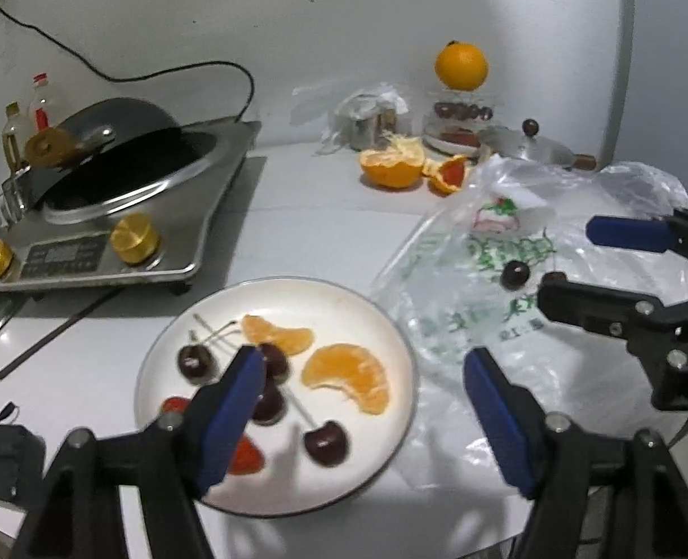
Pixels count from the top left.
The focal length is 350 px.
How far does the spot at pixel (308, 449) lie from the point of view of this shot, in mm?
174 mm
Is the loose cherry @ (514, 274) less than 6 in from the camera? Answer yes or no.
No
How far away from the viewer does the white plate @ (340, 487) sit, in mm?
163 mm
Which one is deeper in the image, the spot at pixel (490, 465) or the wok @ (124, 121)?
The wok @ (124, 121)
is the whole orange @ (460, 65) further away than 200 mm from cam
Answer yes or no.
Yes
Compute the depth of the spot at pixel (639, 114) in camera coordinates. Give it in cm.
44.6 cm
